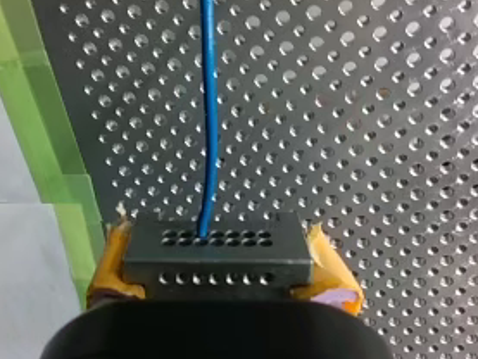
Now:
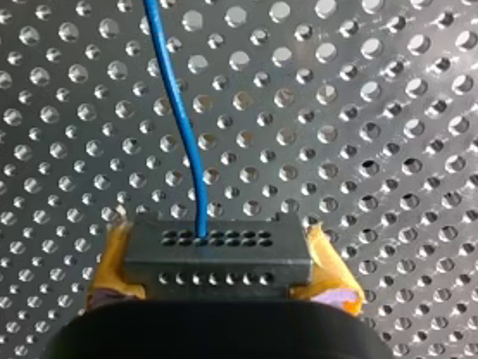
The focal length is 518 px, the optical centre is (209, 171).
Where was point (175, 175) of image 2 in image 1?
[302, 176]
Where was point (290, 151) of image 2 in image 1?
[388, 156]
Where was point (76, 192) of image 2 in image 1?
[231, 190]
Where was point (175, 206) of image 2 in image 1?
[302, 198]
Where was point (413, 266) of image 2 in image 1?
out of view
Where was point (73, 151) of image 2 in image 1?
[231, 162]
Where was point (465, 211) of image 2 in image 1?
out of view
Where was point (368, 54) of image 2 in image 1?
[444, 88]
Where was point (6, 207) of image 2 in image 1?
[180, 203]
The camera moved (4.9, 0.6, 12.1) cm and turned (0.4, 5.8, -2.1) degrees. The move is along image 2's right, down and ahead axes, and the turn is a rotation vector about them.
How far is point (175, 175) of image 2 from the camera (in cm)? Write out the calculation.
Match in image 1: (302, 176)
Lens distortion: small
Without the rotation = (302, 176) rotated by (-0.4, -5.8, 2.1) degrees = (248, 182)
Parallax in x = 248 − 175 = 73 px
Pixels from centre = 248 − 209 = 39 px
Depth = (focal length × move right − pixels from centre × move ahead) ÷ parallax = (518 × 4.9 − 39 × 12.1) ÷ 73 = (2538.2 − 471.9) ÷ 73 = 2066.3 ÷ 73 = 28.3 cm
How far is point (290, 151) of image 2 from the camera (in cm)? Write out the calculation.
Match in image 1: (388, 156)
Lens distortion: small
Without the rotation = (388, 156) rotated by (-0.4, -5.8, 2.1) degrees = (331, 165)
Parallax in x = 331 − 290 = 41 px
Pixels from centre = 331 − 209 = 122 px
Depth = (focal length × move right − pixels from centre × move ahead) ÷ parallax = (518 × 4.9 − 122 × 12.1) ÷ 41 = (2538.2 − 1476.2) ÷ 41 = 1062 ÷ 41 = 25.9 cm
